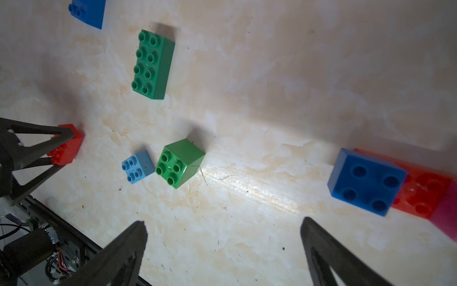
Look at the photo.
Would the left-right distance between the dark blue brick near (86, 10) and the green brick near (156, 48) start shrinking if the dark blue brick near (86, 10) rolled toward the left of the picture?
no
Turned a quarter turn counterclockwise, would the dark blue brick near (86, 10) sit above the green brick near (156, 48) in the picture?
no
